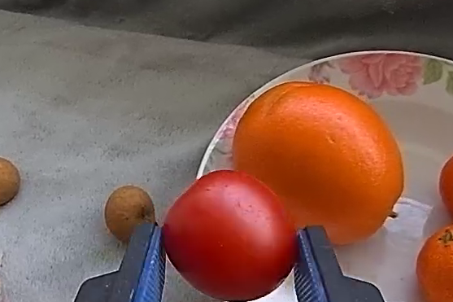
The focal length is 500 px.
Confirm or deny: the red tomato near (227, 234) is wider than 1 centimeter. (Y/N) Y
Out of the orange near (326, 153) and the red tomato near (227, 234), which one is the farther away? I'd go with the orange.
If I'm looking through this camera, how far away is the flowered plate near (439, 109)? About 24.9 centimeters.
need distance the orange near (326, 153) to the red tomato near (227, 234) Somewhere around 8.5 centimeters.
